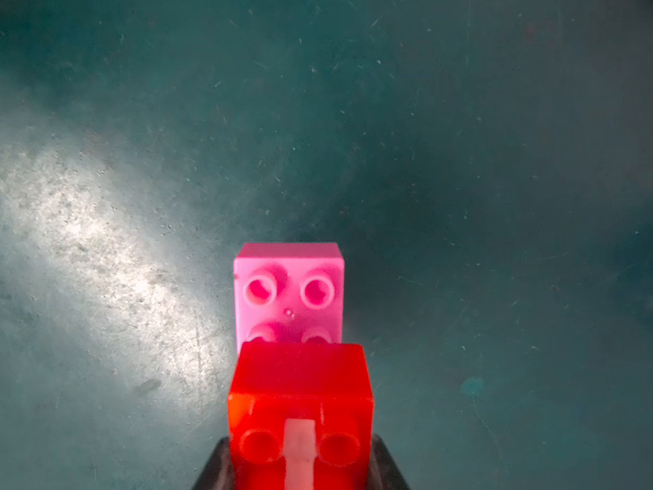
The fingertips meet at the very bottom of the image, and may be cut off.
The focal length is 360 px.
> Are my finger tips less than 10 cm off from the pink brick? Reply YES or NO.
YES
